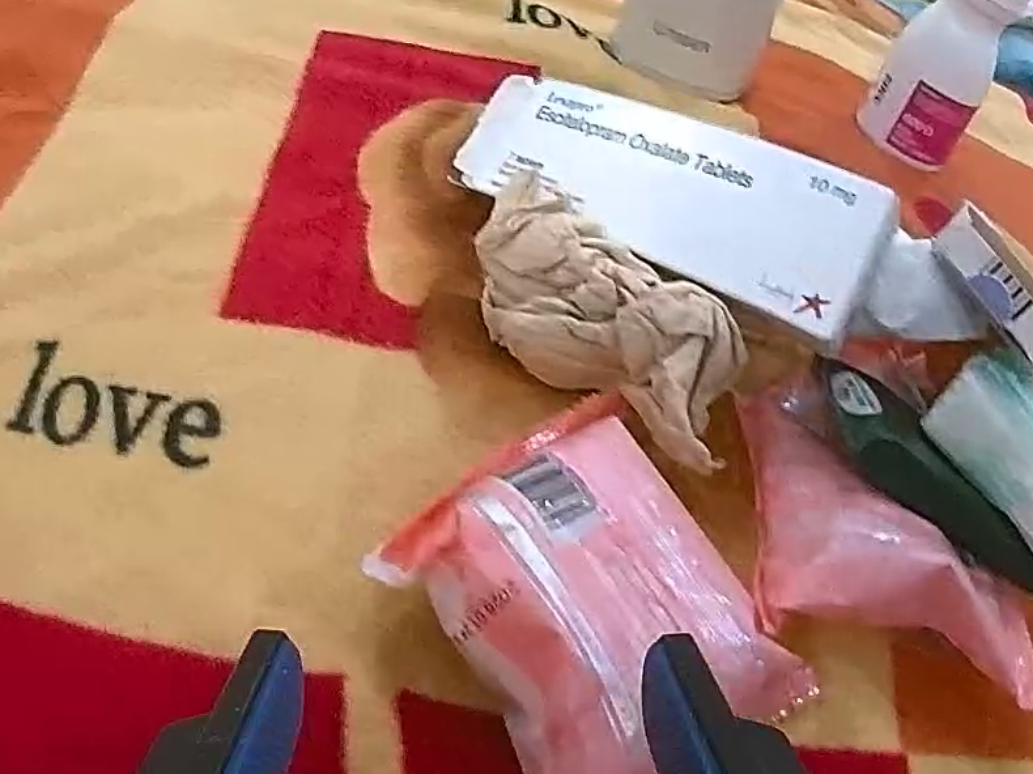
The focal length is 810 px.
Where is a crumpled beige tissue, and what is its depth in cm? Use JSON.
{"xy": [600, 314], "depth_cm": 18.3}
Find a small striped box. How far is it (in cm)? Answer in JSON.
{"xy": [1006, 275], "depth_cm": 16.5}
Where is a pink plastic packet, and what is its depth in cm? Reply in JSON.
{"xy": [574, 615], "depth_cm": 14.2}
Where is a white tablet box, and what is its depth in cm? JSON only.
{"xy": [692, 196], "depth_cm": 19.5}
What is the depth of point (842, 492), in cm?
17.2
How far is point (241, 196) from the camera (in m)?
0.22
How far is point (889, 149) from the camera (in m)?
0.32
